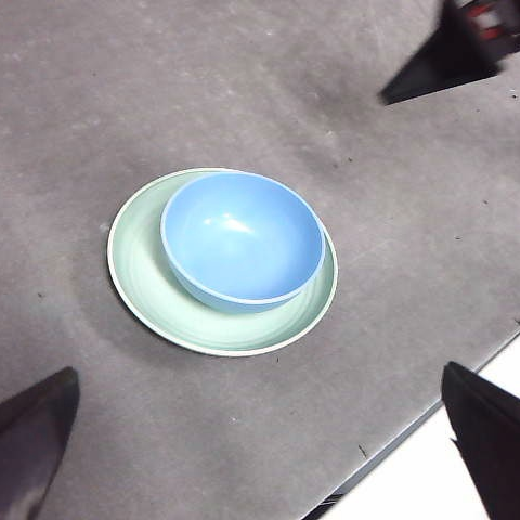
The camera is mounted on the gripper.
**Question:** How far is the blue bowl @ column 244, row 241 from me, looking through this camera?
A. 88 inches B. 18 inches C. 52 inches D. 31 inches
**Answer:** B

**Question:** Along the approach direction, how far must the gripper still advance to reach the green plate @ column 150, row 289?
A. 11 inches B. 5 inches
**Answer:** A

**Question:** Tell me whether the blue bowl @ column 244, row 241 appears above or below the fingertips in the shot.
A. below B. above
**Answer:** B

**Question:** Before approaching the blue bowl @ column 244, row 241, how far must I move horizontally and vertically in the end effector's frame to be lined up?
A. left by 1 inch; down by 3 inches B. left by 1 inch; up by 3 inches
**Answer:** A

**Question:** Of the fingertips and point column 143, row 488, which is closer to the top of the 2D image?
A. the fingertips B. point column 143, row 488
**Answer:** A

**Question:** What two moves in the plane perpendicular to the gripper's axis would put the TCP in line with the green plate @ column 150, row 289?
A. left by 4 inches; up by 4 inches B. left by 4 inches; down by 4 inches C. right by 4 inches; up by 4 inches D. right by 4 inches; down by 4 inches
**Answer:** B

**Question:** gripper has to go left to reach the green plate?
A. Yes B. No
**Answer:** A

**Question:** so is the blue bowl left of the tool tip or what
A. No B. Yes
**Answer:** B

